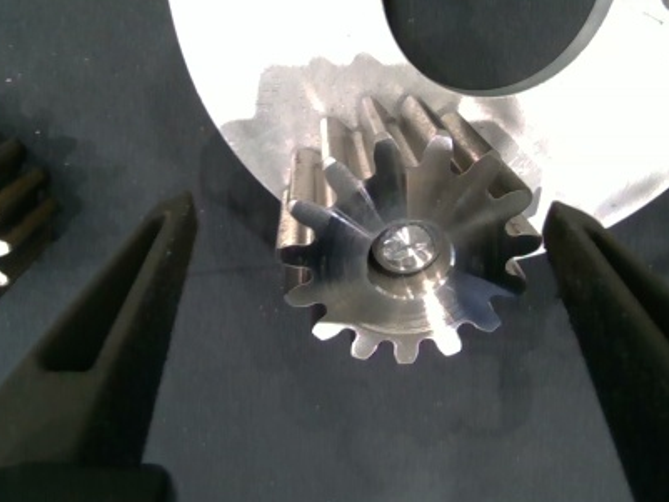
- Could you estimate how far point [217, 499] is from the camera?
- Roughly 7.3 inches from the viewpoint.
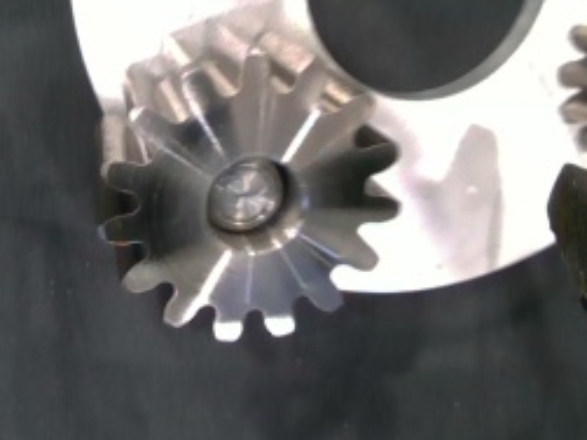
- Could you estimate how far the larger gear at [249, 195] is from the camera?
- Roughly 4.9 inches from the viewpoint.
